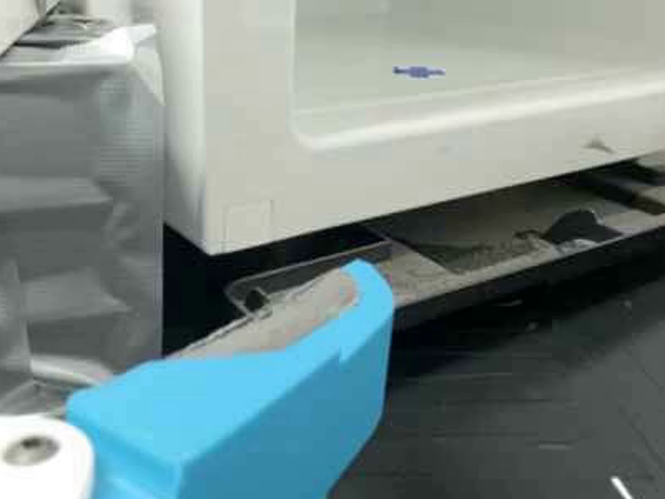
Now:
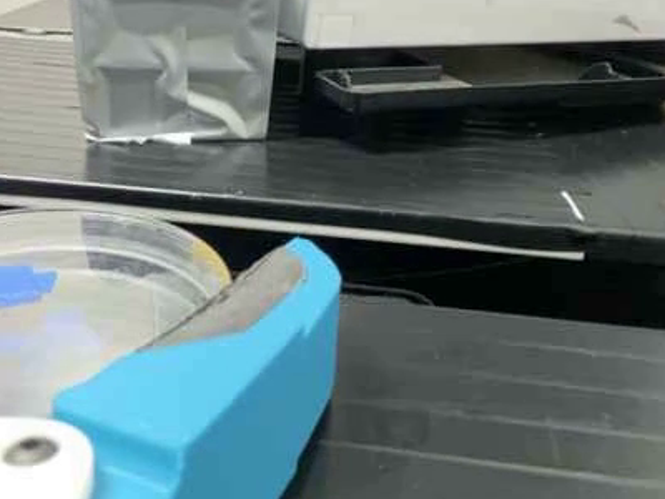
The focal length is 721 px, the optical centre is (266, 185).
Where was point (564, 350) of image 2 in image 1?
out of view
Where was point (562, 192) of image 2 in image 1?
[617, 483]
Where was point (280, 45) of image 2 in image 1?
[168, 240]
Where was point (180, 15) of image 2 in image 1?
[5, 250]
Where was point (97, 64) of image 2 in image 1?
out of view
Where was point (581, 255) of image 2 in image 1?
out of view
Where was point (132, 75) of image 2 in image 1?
out of view
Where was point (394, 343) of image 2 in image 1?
out of view
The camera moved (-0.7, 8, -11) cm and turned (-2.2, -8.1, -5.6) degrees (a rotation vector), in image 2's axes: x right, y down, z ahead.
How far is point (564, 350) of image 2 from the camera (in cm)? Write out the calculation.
In image 1: out of view, so can't triangulate
Depth ~ 17.7 cm
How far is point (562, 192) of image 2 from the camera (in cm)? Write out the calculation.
In image 1: (617, 483)
Lens distortion: small
Without the rotation = (617, 483) rotated by (2.2, 8.1, 5.6) degrees = (713, 513)
Shift in y = 513 - 192 = 321 px
Pixels from centre = 513 - 185 = 328 px
Depth = (focal length * move down - pixels from centre * move ahead) / shift = (721 * 8 - 328 * (-11)) / 321 = (5768 - (-3608)) / 321 = 9376 / 321 = 29.2 cm
